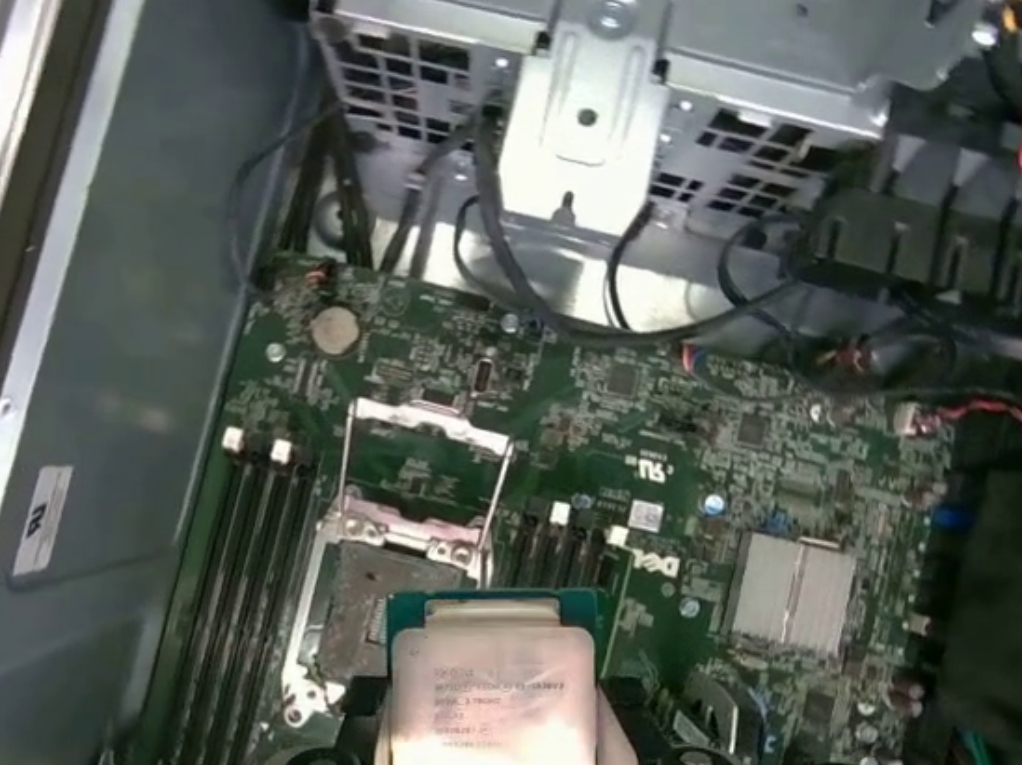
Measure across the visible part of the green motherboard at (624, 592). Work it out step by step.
Actual size ~ 30.1 cm
Edges: (196, 506), (904, 648)
Apparent size = sqrt((904 - 196)**2 + (648 - 506)**2) = 722 px
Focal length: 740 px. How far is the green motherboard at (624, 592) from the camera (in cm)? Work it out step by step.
Distance = focal length * actual size / apparent size = 740 * 30.1 / 722 = 30.9 cm
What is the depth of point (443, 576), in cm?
30.4
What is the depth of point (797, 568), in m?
0.297
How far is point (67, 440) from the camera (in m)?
0.204
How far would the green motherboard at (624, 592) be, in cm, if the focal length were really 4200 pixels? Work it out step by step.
Distance = focal length * actual size / apparent size = 4200 * 30.1 / 722 = 175.1 cm
